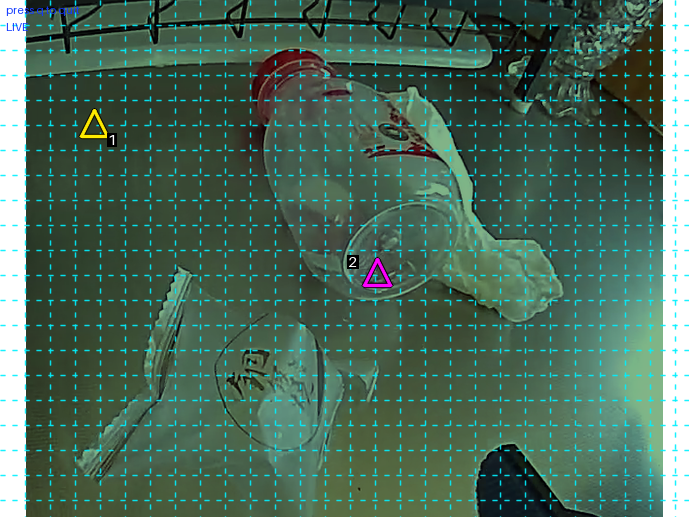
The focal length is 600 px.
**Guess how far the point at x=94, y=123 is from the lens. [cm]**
25.4 centimeters

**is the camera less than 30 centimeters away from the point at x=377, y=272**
yes

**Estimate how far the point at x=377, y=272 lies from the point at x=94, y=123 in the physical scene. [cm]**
15.0 centimeters

